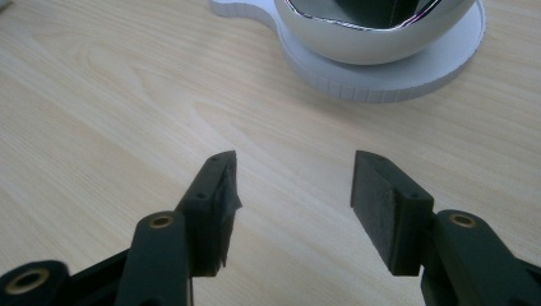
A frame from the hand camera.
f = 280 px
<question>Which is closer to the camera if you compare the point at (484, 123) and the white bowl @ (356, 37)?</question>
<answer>The white bowl @ (356, 37), I think.</answer>
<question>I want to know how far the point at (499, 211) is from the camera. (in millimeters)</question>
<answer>About 172 mm from the camera.</answer>
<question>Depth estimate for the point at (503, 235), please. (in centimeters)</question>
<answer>Its depth is about 16.7 cm.</answer>
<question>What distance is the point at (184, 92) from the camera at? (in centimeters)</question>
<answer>Around 24.9 cm.</answer>
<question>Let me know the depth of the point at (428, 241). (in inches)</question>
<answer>Looks like 2.8 in.</answer>
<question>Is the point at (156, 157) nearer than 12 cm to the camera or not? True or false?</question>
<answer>False</answer>
